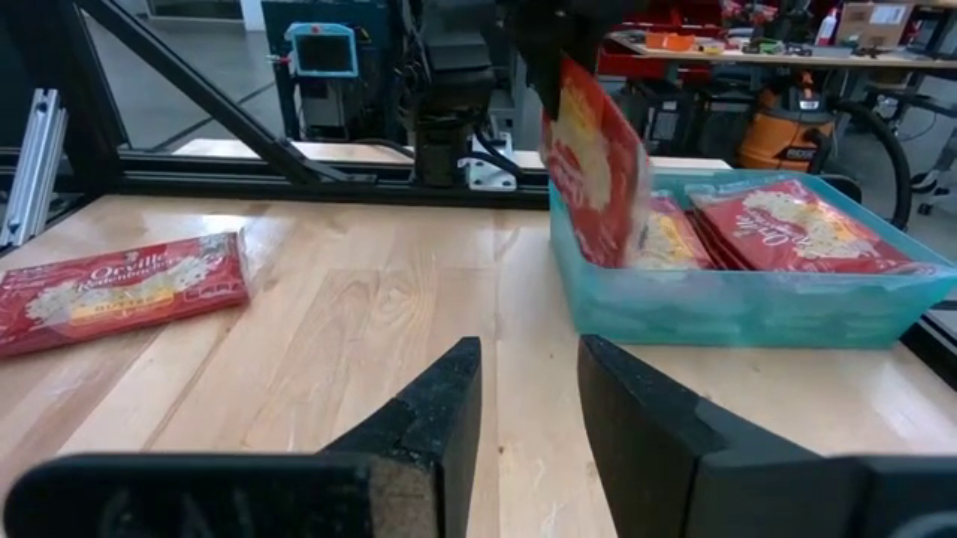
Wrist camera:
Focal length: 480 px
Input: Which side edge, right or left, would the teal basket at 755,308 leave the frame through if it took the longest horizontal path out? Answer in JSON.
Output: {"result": "left"}
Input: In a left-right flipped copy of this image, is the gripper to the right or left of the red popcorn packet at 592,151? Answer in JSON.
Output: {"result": "right"}
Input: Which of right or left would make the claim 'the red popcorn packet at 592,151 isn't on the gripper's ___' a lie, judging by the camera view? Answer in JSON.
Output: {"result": "right"}
